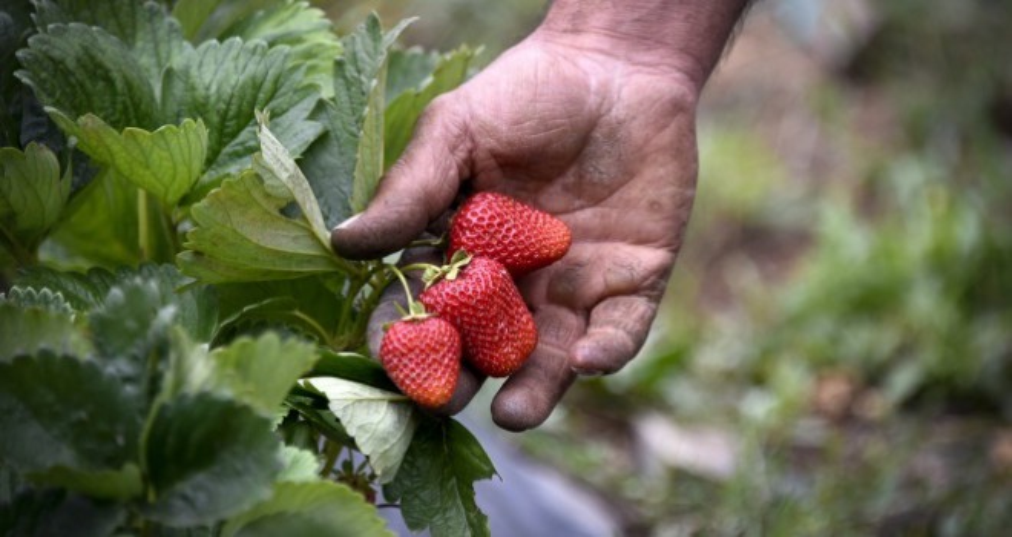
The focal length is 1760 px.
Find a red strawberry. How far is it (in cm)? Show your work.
Position in the image: (508, 232)
Edges: (454, 220), (568, 247)
Apparent span = √((568 − 454)² + (247 − 220)²) = 117 px
Real span ≈ 3.7 cm
Depth = focal length × real span ÷ apparent span = 1760 × 3.7 ÷ 117 = 55.7 cm
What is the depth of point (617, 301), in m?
0.599
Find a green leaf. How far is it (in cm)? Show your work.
Position in the image: (353, 125)
Edges: (331, 226), (374, 16)
Apparent span = √((374 − 331)² + (226 − 16)²) = 214 px
Real span ≈ 6.6 cm
Depth = focal length × real span ÷ apparent span = 1760 × 6.6 ÷ 214 = 54.3 cm
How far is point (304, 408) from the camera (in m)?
0.502
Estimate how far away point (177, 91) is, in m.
0.534
